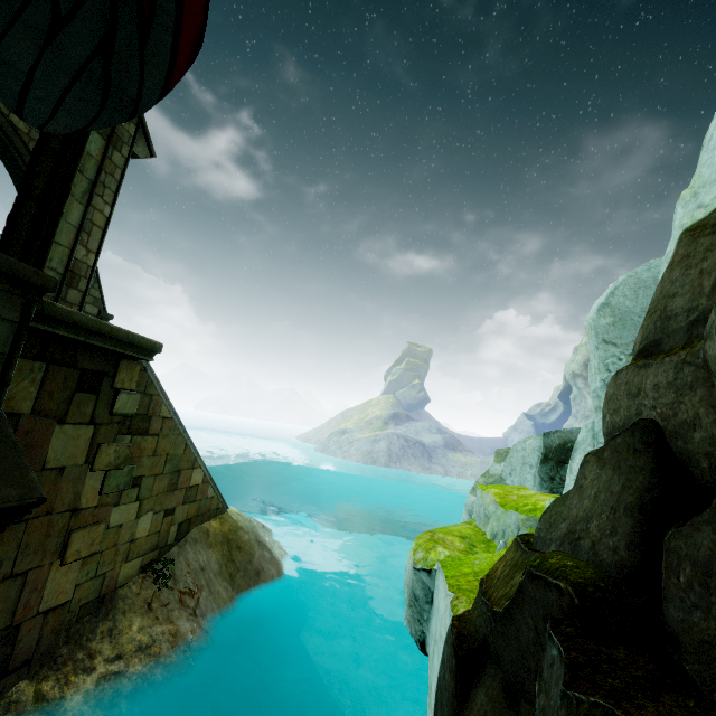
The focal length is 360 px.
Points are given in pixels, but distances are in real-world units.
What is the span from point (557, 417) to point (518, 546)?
74.2 metres

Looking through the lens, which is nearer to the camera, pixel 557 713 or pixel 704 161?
pixel 557 713

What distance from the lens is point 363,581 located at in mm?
11383

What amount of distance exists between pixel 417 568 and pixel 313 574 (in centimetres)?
688

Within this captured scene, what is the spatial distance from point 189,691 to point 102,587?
2.17 metres

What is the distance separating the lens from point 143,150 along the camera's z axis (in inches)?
331

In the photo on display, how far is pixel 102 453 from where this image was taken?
5570mm

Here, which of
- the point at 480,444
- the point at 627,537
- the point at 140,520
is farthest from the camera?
the point at 480,444

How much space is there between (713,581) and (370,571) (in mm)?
12090

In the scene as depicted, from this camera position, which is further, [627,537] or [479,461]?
[479,461]

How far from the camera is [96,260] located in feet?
24.7

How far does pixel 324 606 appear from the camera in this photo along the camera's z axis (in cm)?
945

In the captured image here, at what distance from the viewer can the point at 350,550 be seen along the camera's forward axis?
44.2ft

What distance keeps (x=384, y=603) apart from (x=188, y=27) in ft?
40.3

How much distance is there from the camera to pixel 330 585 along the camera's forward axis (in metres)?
10.7

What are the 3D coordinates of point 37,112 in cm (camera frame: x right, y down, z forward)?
(-206, -158, 230)

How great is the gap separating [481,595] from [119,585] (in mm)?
6321

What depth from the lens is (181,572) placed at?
747 cm

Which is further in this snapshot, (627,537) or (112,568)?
(112,568)

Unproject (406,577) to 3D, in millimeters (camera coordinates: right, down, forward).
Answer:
(808, 3651, 5945)

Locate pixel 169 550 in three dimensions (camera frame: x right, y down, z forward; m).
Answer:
(-4.00, 4.10, 7.60)

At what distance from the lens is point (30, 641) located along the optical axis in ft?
15.9

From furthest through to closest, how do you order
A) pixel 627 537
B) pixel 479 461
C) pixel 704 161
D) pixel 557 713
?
pixel 479 461 → pixel 704 161 → pixel 627 537 → pixel 557 713
